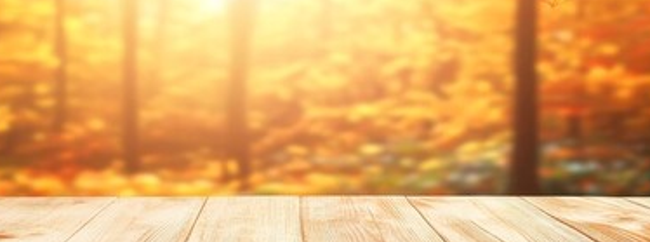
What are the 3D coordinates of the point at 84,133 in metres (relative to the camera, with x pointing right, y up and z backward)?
(-2.62, -0.13, -10.08)

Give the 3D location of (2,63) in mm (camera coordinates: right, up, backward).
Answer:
(-3247, 579, -9298)

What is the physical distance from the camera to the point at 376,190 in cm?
835

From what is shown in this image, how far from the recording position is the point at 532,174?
610 cm

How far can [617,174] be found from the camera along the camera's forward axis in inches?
309

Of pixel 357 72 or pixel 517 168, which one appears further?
pixel 357 72

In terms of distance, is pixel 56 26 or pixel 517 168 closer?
pixel 517 168

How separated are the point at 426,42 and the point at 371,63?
1.00 metres

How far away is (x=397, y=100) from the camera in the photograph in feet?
30.7

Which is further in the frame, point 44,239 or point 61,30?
point 61,30

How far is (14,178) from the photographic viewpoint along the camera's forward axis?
9182 millimetres

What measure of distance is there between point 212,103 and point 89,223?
30.6ft

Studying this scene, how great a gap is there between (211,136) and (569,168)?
4.16 metres

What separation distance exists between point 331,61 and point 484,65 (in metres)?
2.30

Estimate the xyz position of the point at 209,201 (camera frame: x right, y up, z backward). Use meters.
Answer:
(-0.24, -0.17, -1.97)

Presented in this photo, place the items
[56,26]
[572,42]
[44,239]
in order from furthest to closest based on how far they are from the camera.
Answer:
[56,26]
[572,42]
[44,239]

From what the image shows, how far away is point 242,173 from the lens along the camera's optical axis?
8.76 meters

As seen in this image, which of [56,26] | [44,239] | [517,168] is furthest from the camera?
[56,26]

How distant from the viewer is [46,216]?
1.74 metres

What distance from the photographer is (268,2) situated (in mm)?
11148

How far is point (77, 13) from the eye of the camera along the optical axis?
32.8ft

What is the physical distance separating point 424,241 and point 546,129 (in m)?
7.61

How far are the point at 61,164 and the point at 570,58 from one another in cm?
514
